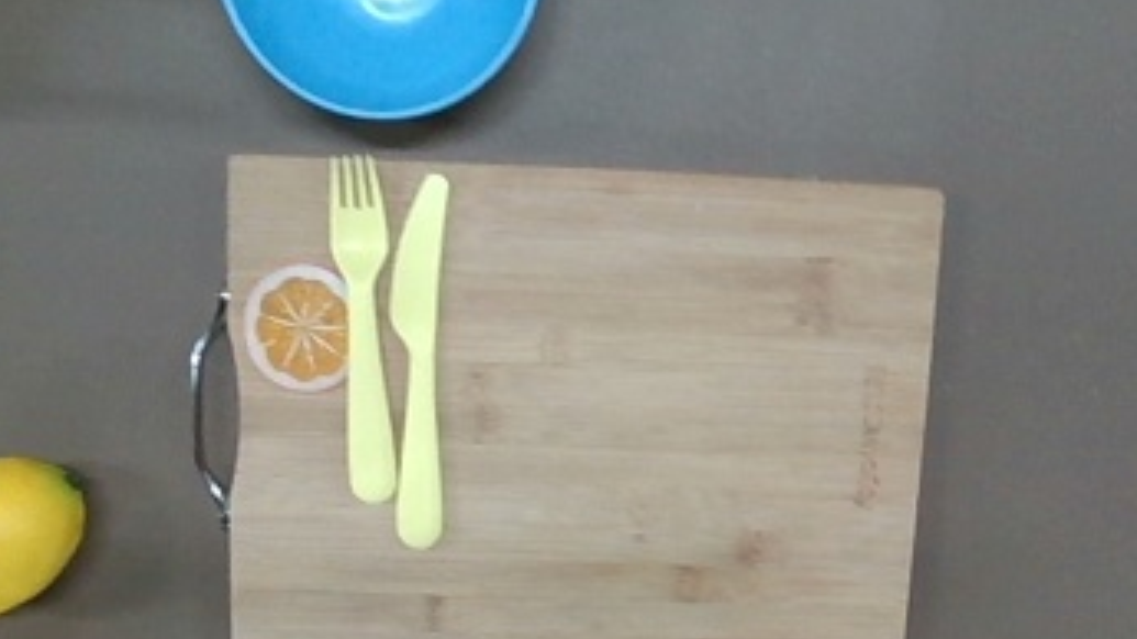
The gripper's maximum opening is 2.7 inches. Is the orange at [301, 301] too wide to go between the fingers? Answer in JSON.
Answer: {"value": false}
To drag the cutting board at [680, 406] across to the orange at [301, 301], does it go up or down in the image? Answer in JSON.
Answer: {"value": "up"}
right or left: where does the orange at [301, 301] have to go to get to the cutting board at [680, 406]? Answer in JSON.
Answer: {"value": "right"}
